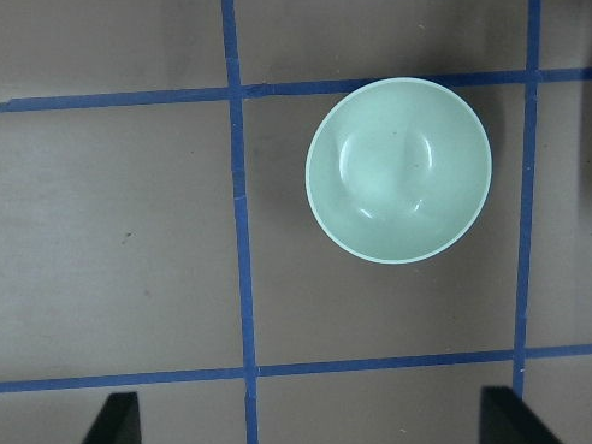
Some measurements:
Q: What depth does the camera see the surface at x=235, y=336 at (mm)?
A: Approx. 484 mm
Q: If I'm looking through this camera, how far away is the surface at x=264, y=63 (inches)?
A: Approx. 17.0 in
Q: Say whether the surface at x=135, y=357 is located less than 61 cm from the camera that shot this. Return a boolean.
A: True
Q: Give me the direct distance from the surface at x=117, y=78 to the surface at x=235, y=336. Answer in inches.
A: Approx. 9.3 in
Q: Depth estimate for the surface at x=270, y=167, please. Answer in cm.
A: Approx. 45.2 cm
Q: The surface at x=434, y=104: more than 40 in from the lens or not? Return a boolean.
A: False
